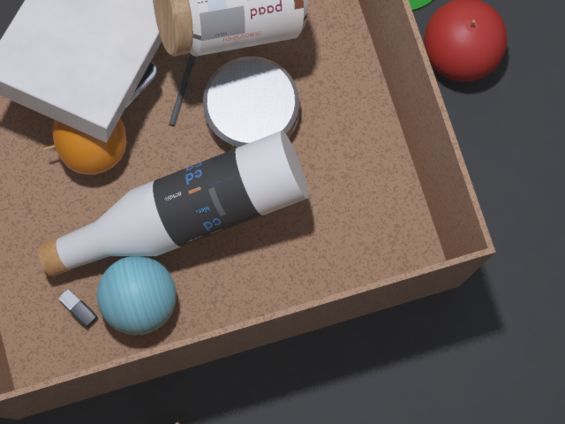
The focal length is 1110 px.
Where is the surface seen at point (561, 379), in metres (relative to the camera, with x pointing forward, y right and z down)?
(0.961, 0.242, 0.145)

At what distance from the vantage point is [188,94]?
3.321 ft

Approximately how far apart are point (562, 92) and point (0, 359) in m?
0.55

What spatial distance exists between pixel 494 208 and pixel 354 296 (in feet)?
0.77

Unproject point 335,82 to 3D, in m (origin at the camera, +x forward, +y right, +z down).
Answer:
(1.015, 0.048, -0.118)

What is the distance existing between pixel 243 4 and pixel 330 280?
25.4 centimetres

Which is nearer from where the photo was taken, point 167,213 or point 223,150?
point 167,213

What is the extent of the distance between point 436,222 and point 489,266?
0.206 feet

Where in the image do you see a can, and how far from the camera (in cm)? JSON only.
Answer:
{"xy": [250, 102], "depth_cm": 97.4}

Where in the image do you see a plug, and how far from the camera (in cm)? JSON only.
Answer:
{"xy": [79, 308], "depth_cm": 95.8}

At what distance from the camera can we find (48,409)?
94.7 cm

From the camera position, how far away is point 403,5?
854 millimetres

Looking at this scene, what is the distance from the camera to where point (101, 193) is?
3.256 ft

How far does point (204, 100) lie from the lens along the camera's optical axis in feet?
3.21

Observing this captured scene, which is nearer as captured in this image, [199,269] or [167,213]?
[167,213]

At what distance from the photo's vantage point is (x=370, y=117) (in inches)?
39.68

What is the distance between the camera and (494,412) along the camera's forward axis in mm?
955

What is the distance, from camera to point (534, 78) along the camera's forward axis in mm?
1019
